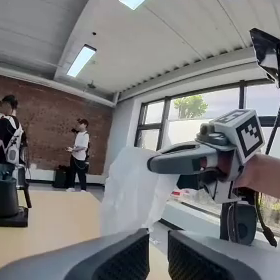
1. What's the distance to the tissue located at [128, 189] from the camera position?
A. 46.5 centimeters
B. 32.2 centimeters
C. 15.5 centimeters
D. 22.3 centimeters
D.
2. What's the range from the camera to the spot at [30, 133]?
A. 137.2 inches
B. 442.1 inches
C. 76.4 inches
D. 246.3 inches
A.
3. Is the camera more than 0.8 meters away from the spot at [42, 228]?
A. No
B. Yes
A.
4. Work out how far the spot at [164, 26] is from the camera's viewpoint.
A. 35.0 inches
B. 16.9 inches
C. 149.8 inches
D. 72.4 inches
D.
